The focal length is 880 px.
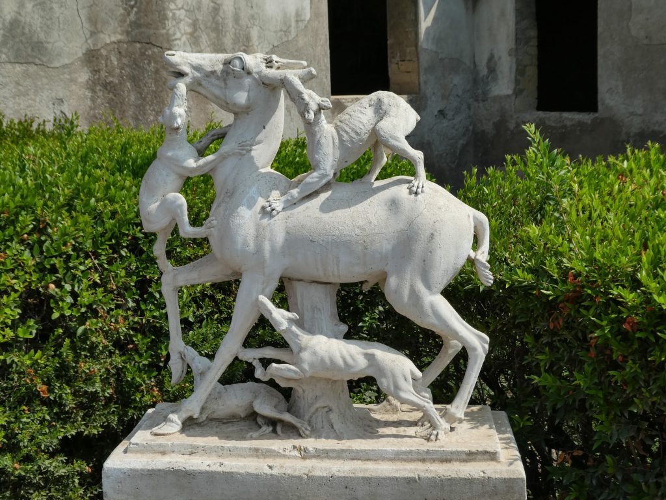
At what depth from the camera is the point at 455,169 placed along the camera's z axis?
33.5 ft

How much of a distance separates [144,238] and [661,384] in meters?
2.62

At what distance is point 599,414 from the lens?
12.4 feet

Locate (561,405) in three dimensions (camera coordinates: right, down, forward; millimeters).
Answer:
(1017, 690, 3908)

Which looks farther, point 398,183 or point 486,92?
point 486,92

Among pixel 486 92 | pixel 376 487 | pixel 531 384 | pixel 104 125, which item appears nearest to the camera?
pixel 376 487

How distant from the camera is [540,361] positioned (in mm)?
3977

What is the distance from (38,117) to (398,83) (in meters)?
4.19

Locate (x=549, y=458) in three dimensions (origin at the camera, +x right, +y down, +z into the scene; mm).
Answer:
(1102, 1059, 4461)

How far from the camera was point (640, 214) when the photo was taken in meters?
4.21

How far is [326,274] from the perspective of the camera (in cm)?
365

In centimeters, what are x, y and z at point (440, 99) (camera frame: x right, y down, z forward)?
(121, -170, 991)

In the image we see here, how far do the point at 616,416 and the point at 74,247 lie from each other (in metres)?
2.67

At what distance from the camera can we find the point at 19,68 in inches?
285

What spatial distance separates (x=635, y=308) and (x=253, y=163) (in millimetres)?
1682

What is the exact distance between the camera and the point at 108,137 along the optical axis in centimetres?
579

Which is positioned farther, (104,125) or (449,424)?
(104,125)

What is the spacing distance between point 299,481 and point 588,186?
7.48ft

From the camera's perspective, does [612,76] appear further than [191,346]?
Yes

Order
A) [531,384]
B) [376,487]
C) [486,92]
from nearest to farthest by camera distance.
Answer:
[376,487]
[531,384]
[486,92]

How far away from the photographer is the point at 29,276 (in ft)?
13.9

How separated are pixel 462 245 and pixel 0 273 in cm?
216

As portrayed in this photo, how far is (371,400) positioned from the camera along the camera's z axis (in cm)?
504
